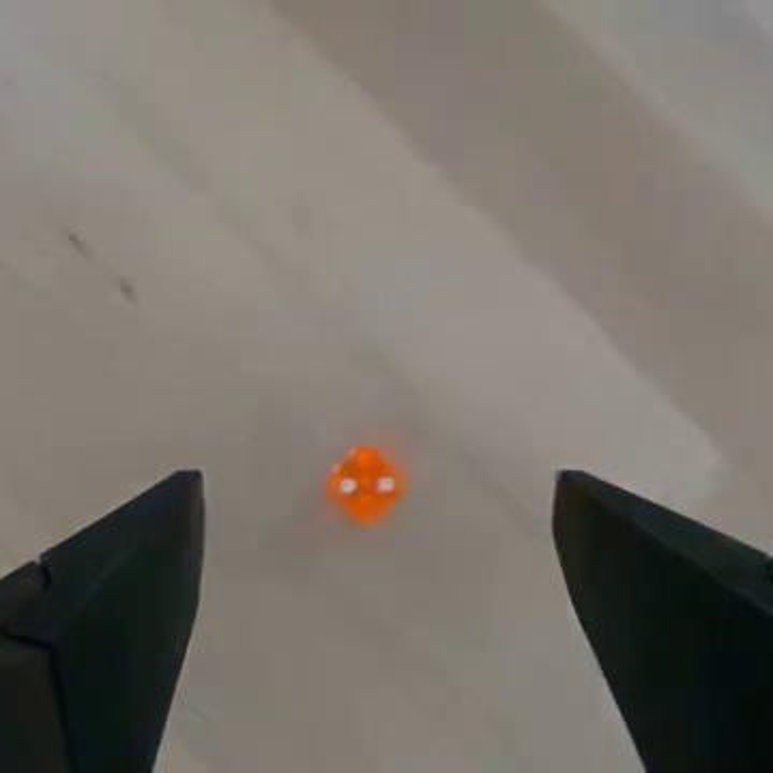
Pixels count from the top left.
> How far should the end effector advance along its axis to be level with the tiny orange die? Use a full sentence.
In the pointing direction, the distance still to close between the jaws and the tiny orange die is 2.1in.
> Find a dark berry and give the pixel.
There isn't a dark berry in this view.
